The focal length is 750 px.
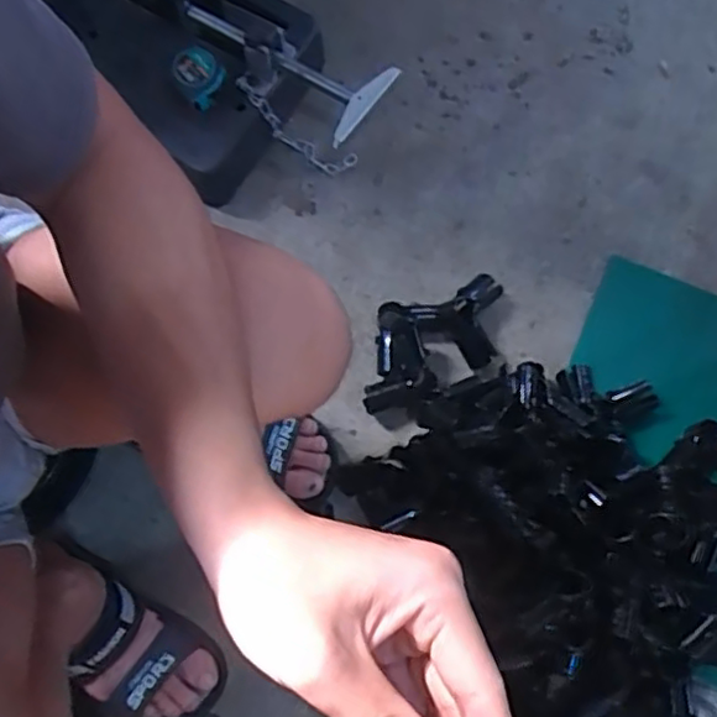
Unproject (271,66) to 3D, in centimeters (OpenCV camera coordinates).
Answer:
(-9.7, -32.7, 83.7)

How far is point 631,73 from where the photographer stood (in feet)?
3.094

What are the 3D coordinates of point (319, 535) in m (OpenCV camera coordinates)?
(-0.015, 0.068, 0.289)

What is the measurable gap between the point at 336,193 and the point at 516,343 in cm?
27.7

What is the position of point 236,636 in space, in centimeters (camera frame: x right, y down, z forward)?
(-4.6, 10.4, 28.0)

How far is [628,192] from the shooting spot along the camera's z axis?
901 mm

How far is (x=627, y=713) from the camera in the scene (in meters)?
0.770

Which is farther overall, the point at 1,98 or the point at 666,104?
the point at 666,104

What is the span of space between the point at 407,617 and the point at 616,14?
929 mm

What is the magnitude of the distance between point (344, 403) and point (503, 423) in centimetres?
20.0

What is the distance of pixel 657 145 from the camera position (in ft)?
3.038

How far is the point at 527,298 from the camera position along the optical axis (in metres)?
0.872

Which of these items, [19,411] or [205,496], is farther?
[19,411]

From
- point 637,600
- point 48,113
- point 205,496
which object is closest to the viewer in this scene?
point 205,496

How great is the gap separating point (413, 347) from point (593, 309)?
0.718 feet

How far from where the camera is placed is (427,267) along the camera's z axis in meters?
0.887

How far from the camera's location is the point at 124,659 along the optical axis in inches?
28.74

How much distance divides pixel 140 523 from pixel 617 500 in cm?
49.0

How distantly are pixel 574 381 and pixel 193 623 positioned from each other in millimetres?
471

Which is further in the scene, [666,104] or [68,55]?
[666,104]

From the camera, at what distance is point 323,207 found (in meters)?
0.890

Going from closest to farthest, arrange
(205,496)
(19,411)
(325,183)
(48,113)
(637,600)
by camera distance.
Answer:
1. (205,496)
2. (48,113)
3. (19,411)
4. (637,600)
5. (325,183)

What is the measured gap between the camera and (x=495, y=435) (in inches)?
28.02
